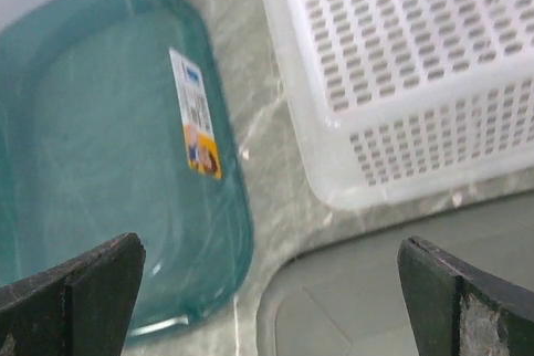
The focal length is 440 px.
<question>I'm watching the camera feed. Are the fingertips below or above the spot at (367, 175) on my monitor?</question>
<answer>Below.</answer>
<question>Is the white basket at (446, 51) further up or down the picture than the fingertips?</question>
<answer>Up.</answer>
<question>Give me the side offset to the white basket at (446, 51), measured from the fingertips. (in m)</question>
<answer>Right: 0.105 m.</answer>
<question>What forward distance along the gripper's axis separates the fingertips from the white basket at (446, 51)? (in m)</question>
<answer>0.166 m.</answer>
